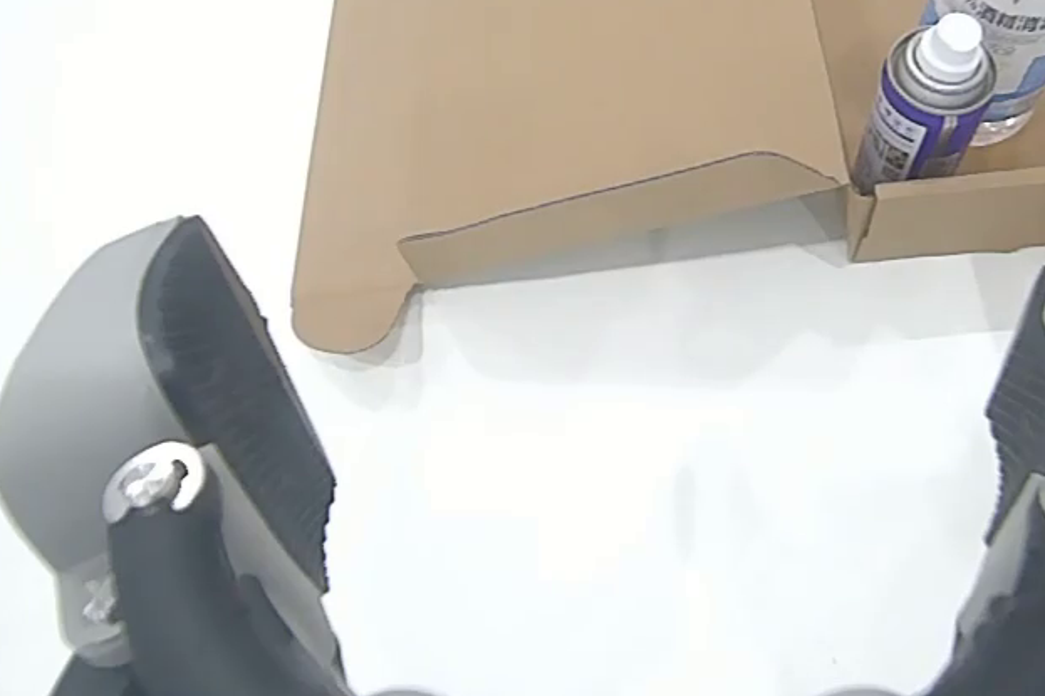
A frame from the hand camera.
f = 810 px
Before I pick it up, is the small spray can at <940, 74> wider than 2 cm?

Yes

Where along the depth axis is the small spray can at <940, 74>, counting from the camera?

304 mm

